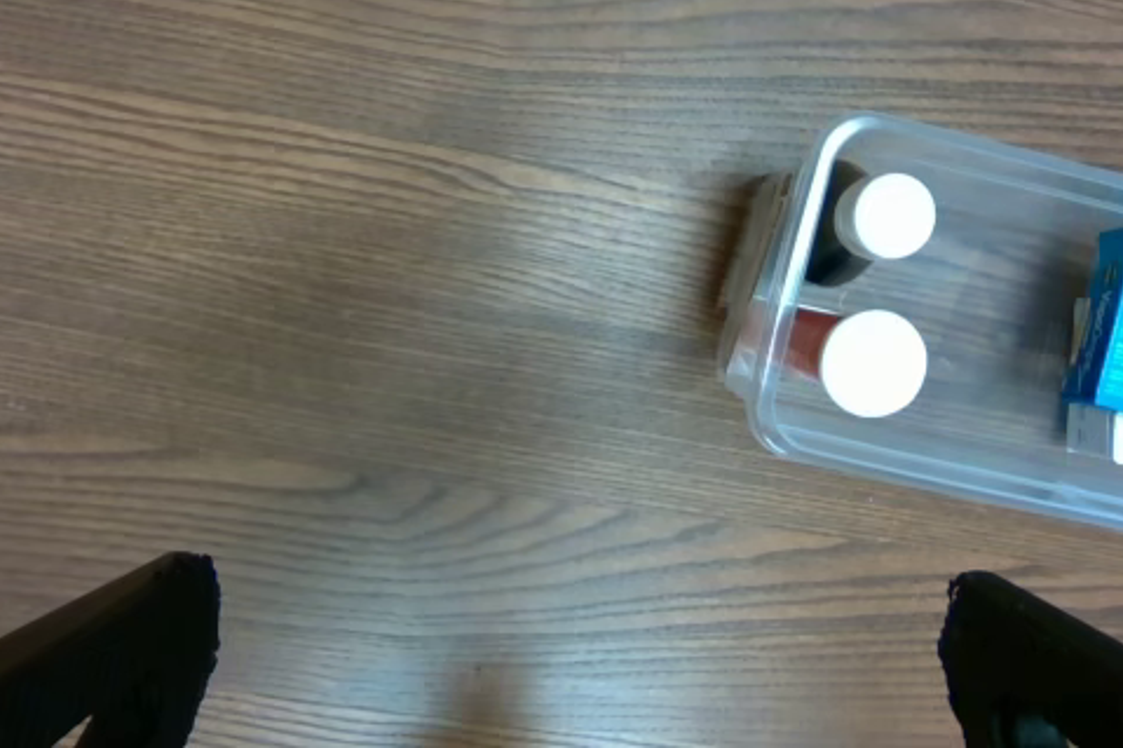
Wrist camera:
If you stood in front of the camera, facing it, which way, left or right, would you turn your head to look straight at the container seen at column 988, row 289? left
If this photo were flipped left to right, which half would the white cap seen at column 873, row 357 appear in, left or right? left
